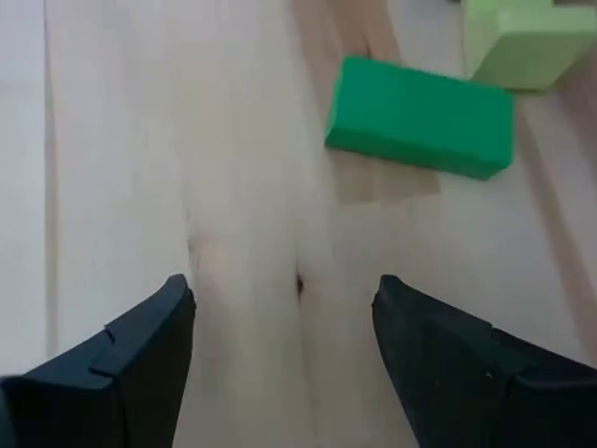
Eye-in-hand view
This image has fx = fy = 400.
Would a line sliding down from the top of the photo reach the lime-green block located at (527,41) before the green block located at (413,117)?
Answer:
Yes.
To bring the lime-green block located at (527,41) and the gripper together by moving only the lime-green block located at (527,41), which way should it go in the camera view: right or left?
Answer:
Left.
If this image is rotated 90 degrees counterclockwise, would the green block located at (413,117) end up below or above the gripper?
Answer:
Above.
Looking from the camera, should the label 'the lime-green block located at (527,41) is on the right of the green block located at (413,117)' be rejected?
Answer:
No.
